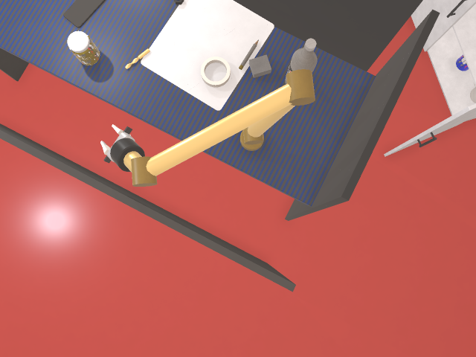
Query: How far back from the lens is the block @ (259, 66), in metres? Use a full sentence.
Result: The block @ (259, 66) appears at a camera distance of 1.52 meters.
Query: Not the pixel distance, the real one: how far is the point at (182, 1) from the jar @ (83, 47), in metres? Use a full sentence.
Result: From the point at (182, 1) to the jar @ (83, 47) it is 0.38 meters.
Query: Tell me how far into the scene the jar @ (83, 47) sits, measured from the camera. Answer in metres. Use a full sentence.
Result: The distance between the lens and the jar @ (83, 47) is 1.43 meters.
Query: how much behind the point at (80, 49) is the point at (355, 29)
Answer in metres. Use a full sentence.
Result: Relative to the point at (80, 49), the point at (355, 29) is further back by 0.44 meters.
